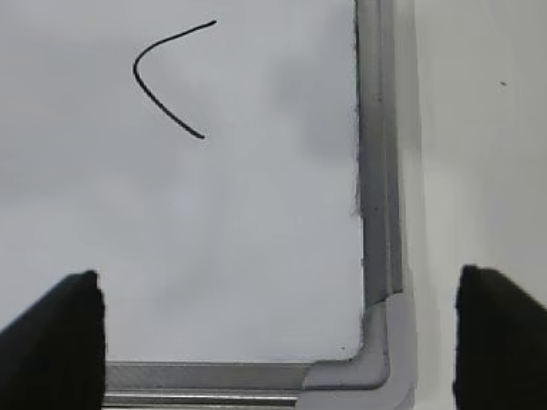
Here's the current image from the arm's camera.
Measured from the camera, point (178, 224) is 12 inches away.
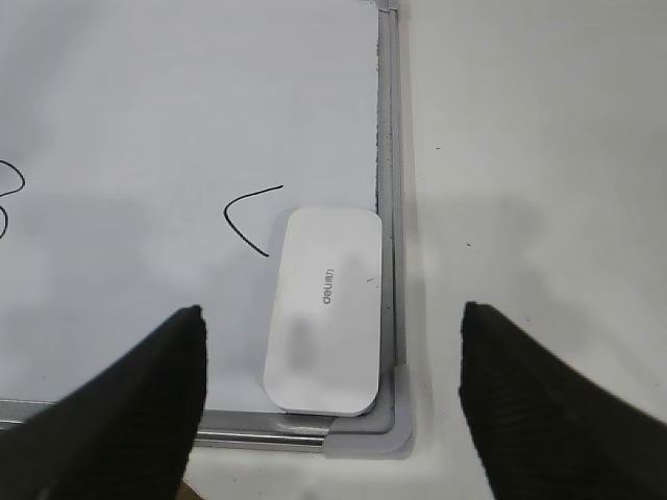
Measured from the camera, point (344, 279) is 12 inches away.
